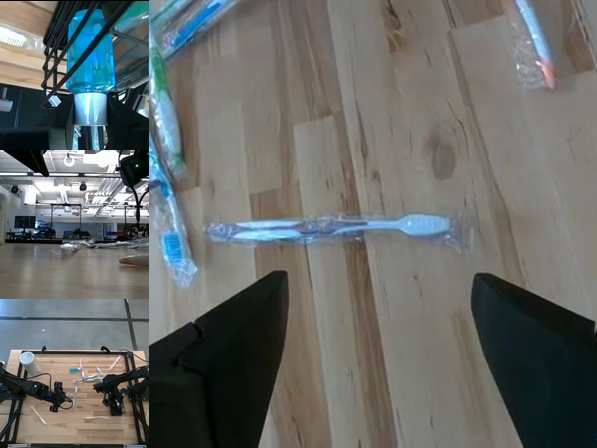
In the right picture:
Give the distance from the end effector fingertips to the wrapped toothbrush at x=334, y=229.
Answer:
18.8 centimeters.
